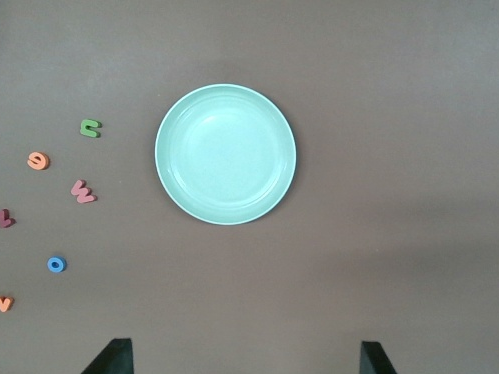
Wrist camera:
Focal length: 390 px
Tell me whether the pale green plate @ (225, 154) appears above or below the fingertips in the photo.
Above
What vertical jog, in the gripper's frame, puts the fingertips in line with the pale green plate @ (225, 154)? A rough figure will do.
Up 4 inches
